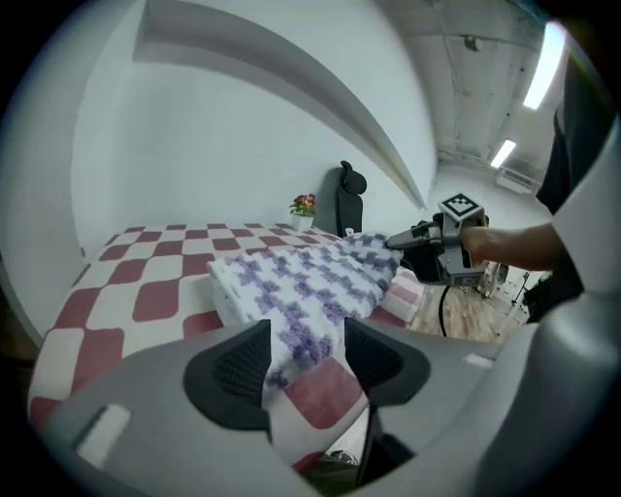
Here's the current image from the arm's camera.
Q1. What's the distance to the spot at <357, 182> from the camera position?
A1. Approx. 88 centimetres

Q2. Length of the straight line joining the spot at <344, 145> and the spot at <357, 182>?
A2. Approx. 27 centimetres

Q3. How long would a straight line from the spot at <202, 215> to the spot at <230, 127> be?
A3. Approx. 35 centimetres

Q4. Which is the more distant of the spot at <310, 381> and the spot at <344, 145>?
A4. The spot at <344, 145>

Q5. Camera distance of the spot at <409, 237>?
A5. Approx. 25 centimetres

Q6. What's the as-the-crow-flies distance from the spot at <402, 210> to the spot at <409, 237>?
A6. Approx. 236 centimetres

